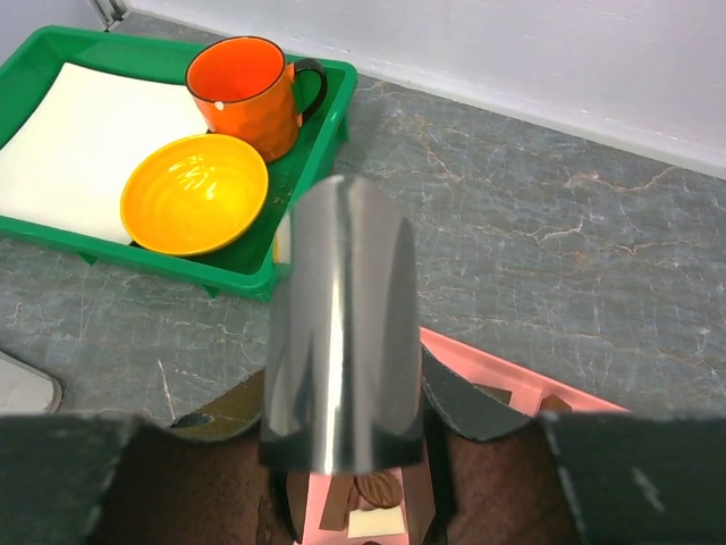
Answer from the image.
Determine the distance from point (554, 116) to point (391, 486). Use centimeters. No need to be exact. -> My estimate is 39 cm.
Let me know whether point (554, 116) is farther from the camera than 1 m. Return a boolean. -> False
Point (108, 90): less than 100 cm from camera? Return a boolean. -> True
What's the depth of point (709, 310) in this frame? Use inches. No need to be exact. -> It's 14 in away.
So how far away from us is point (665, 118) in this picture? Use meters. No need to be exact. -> About 0.42 m from the camera.
